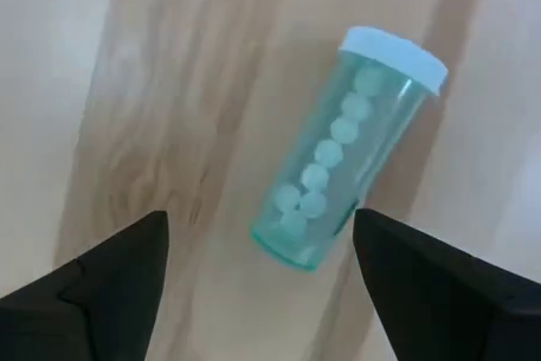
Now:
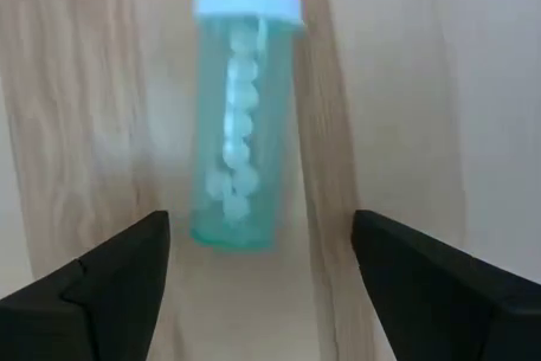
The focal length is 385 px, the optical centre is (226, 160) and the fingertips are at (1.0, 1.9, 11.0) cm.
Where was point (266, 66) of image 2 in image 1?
[382, 112]
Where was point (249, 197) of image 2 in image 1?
[309, 219]
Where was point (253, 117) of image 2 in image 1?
[344, 152]
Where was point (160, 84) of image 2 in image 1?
[270, 80]
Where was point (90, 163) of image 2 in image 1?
[168, 129]
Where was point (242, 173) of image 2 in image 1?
[312, 196]
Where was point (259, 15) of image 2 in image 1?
[399, 73]
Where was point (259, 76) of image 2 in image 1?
[368, 119]
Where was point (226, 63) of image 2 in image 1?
[343, 94]
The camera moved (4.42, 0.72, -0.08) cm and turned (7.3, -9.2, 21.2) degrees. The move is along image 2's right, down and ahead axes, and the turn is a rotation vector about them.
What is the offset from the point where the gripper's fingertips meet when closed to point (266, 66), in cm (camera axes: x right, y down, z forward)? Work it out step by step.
In image 1: (382, 112)
Lens distortion: small
Without the rotation = (382, 112) rotated by (-7.3, 9.2, -21.2) degrees = (433, 91)
Shift in x = 433 - 266 = 167 px
Pixels from centre = 433 - 226 = 207 px
Depth = (focal length · move right - pixels from centre · move ahead) / shift = (385 · 4.42 - 207 · (-0.08)) / 167 = (1701.7 - (-16.56)) / 167 = 1718.26 / 167 = 10.3 cm
Right of the camera = (x - centre x) · depth / focal length = (266 - 226) · 10.3 / 385 = 1.1 cm
Down from the camera = (y - centre y) · depth / focal length = (66 - 160) · 10.3 / 385 = -2.5 cm
From the fingertips = (right, down, depth) - fingertips = (1.1, -2.5, 10.3) - (1.0, 1.9, 11.0) = (0.1, -4.4, -0.7) cm
If I closed now, would that point be between the fingertips? no
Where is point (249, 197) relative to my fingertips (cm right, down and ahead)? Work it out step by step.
In image 1: (309, 219)
Lens distortion: small
Without the rotation = (309, 219) rotated by (-7.3, 9.2, -21.2) degrees = (405, 225)
Shift in x = 405 - 249 = 156 px
Pixels from centre = 405 - 226 = 179 px
Depth = (focal length · move right - pixels from centre · move ahead) / shift = (385 · 4.42 - 179 · (-0.08)) / 156 = (1701.7 - (-14.32)) / 156 = 1716.02 / 156 = 11.0 cm
Right of the camera = (x - centre x) · depth / focal length = (249 - 226) · 11.0 / 385 = 0.7 cm
Down from the camera = (y - centre y) · depth / focal length = (197 - 160) · 11.0 / 385 = 1.1 cm
From the fingertips = (right, down, depth) - fingertips = (0.7, 1.1, 11.0) - (1.0, 1.9, 11.0) = (-0.3, -0.8, 0.0) cm
If I closed now, would that point be between the fingertips? yes
